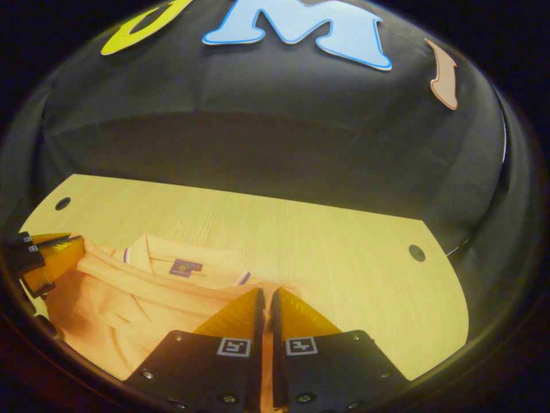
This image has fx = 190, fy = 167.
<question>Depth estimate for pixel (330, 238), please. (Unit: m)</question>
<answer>0.303 m</answer>
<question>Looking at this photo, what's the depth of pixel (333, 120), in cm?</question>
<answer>29.4 cm</answer>
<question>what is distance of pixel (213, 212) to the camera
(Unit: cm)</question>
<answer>30.3 cm</answer>
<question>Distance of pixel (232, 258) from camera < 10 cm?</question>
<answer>no</answer>
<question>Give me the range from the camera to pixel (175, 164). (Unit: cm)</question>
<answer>32.9 cm</answer>
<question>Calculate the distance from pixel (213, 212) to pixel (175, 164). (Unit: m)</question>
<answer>0.152 m</answer>
